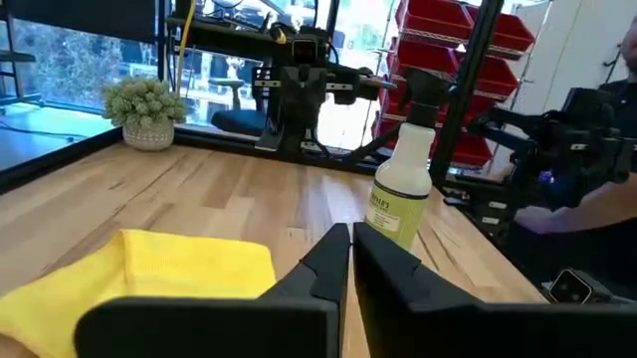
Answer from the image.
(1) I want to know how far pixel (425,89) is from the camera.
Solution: Roughly 14 in.
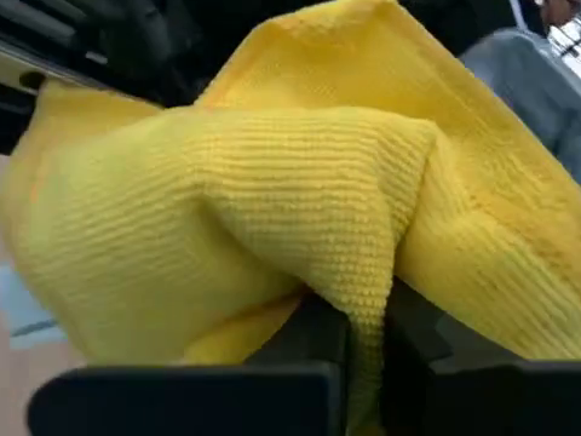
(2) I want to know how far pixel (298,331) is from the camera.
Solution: Roughly 3 in.
